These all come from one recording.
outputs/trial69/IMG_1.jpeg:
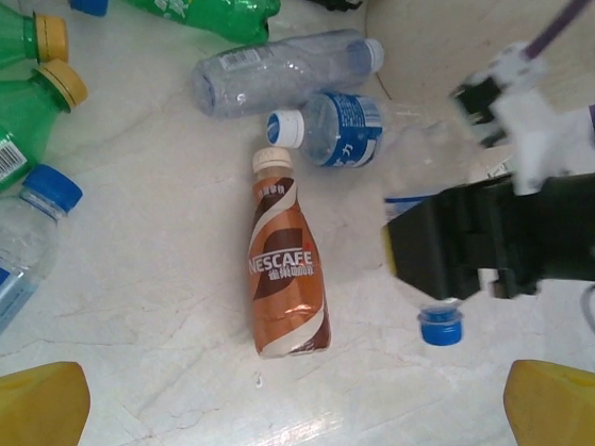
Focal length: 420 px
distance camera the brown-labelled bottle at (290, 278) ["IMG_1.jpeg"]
0.301 m.
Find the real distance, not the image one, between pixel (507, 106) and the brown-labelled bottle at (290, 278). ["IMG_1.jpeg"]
0.173 m.
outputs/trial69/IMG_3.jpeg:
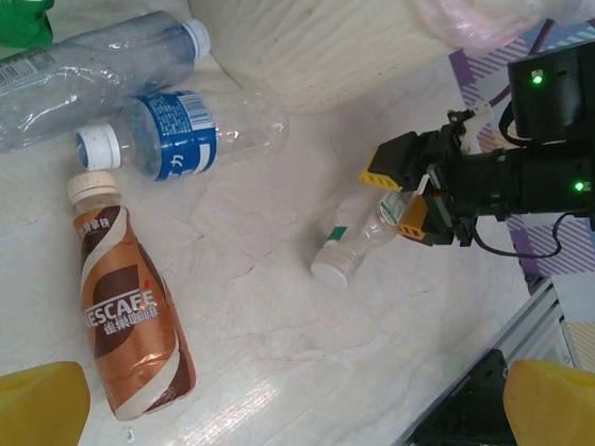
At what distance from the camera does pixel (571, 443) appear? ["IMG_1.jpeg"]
0.074 m.
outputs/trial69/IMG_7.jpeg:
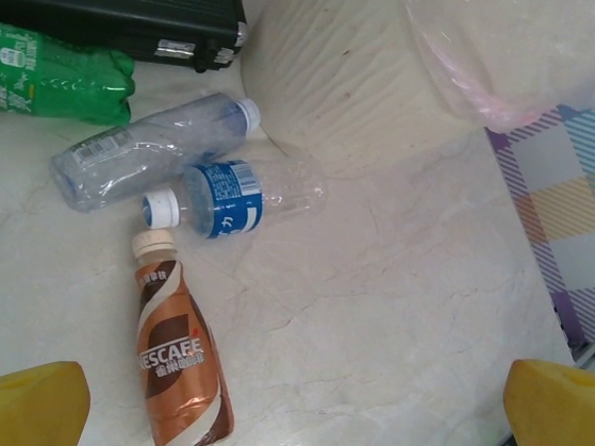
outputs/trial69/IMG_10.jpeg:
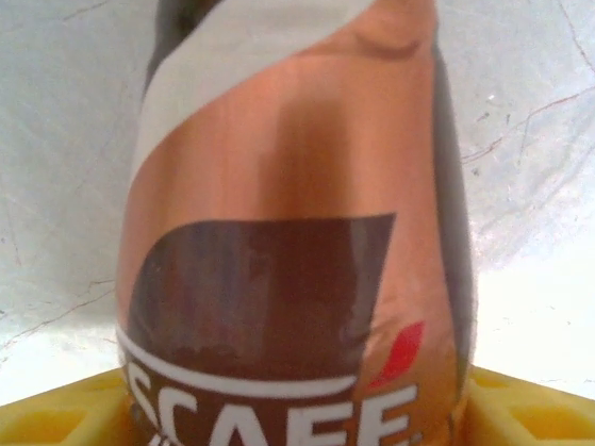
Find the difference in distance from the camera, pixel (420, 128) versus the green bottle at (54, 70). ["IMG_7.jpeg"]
0.051 m.
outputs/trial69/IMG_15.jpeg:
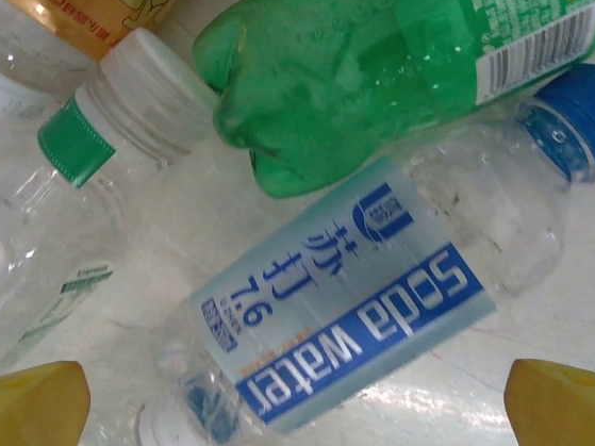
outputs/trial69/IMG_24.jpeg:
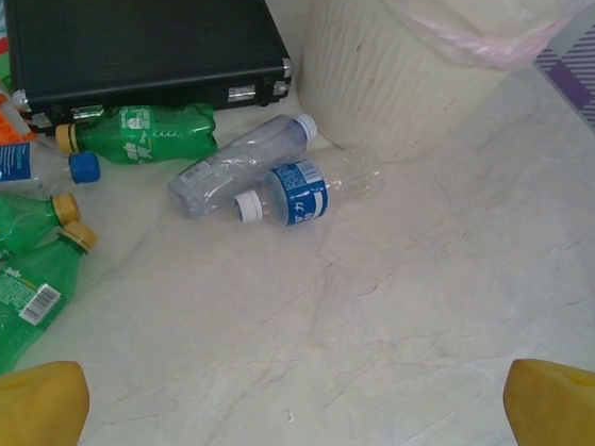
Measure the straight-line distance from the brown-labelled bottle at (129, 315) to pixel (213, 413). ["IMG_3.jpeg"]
0.129 m.
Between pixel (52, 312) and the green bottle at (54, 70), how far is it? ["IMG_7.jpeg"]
0.175 m.
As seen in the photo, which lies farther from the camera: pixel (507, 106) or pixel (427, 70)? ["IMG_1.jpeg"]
Pixel (427, 70).
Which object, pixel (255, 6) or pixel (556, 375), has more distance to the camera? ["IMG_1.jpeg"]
Pixel (255, 6).
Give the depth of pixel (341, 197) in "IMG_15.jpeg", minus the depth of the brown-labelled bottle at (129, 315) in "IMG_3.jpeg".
-0.138 m.
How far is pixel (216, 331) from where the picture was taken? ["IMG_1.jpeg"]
0.327 m.
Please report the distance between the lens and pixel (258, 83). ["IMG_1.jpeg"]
0.324 m.
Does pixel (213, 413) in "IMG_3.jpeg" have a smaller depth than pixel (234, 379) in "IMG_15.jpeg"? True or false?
False.
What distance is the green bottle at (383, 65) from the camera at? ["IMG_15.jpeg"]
0.110 m.
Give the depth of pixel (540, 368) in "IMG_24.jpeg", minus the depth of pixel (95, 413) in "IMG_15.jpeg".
-0.113 m.
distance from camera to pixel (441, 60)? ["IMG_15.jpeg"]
0.106 m.
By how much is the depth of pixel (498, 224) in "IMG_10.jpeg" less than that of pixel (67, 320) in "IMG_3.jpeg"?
0.183 m.
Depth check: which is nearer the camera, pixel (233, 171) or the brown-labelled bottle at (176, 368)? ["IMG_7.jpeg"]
The brown-labelled bottle at (176, 368).
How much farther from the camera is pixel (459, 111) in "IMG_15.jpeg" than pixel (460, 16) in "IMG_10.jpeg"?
0.034 m.
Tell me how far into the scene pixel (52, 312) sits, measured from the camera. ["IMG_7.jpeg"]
0.303 m.
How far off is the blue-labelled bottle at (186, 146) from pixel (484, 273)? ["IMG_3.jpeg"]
0.473 m.
